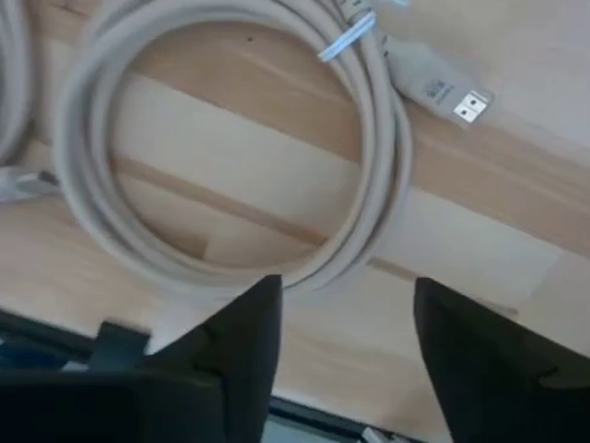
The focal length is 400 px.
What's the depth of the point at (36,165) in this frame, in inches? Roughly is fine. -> 7 in
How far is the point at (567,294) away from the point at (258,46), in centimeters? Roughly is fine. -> 19 cm
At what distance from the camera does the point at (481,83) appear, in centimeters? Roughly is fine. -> 16 cm
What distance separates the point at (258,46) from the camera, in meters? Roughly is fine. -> 0.16 m
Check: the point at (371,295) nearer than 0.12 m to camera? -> no
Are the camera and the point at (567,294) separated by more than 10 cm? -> yes
